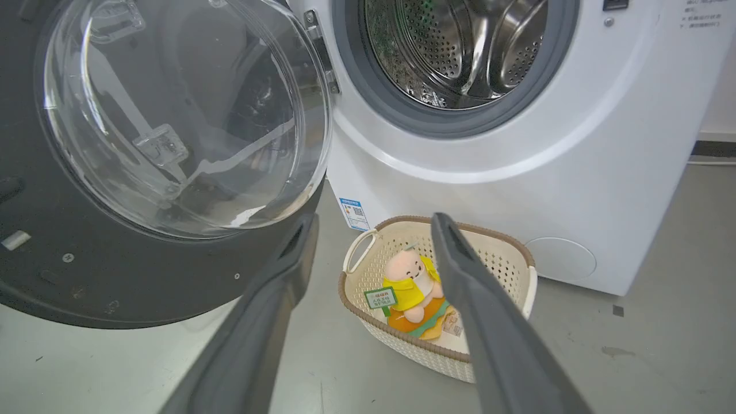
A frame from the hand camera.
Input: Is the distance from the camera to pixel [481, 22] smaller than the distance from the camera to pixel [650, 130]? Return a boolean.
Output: False
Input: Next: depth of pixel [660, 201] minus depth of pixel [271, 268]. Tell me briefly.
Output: It's 10.3 inches farther away.
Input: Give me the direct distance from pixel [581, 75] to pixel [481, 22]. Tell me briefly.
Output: Roughly 16.9 inches in a straight line.
